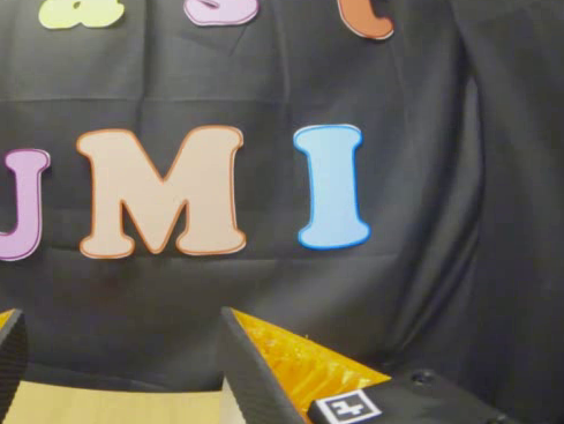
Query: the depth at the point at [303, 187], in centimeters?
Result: 82.1 cm
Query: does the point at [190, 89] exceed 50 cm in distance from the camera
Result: Yes
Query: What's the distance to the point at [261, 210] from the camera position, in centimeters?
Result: 79.7 cm
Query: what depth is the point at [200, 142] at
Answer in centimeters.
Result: 76.6 cm
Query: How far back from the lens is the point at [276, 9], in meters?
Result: 0.849 m
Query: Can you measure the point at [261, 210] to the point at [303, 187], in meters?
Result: 0.111 m
